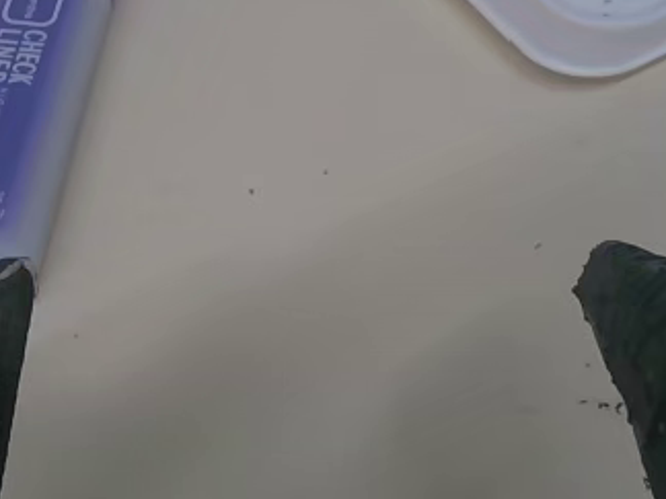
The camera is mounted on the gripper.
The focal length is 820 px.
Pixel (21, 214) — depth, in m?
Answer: Estimated at 0.14 m.
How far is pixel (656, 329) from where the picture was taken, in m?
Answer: It's about 0.09 m away.
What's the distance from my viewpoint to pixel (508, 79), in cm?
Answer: 19 cm.
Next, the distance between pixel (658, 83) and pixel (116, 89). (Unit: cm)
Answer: I'd say 12 cm.
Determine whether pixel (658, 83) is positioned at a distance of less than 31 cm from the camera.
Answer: Yes.
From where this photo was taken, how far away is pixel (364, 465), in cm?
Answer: It's 14 cm away.
